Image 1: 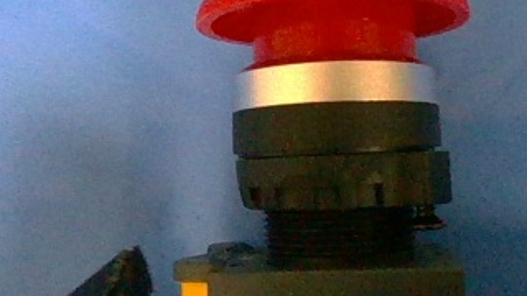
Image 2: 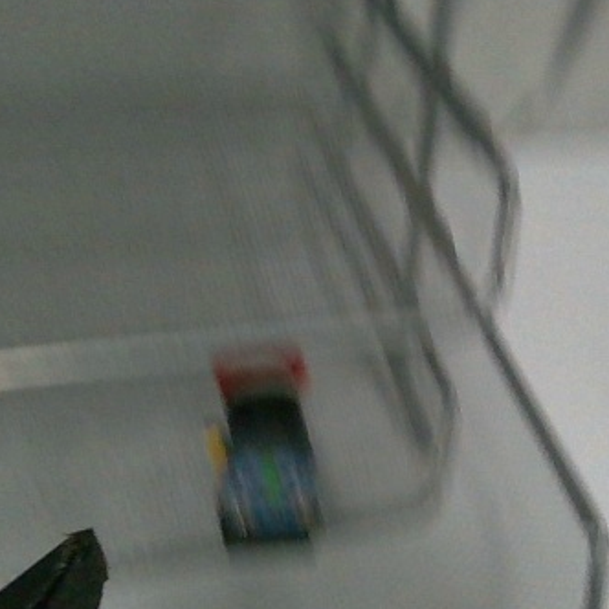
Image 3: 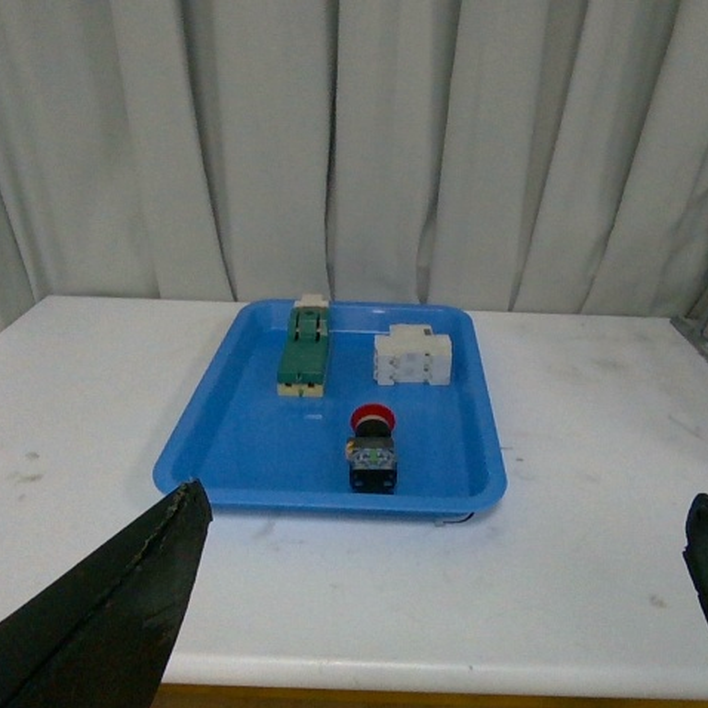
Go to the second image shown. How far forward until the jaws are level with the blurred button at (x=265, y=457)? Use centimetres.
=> 14.7cm
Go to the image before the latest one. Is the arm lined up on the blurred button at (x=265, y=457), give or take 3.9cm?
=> No
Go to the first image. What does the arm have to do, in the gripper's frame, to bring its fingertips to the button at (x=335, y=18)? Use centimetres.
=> 0.7cm to the left, 4.0cm up and 0.2cm back
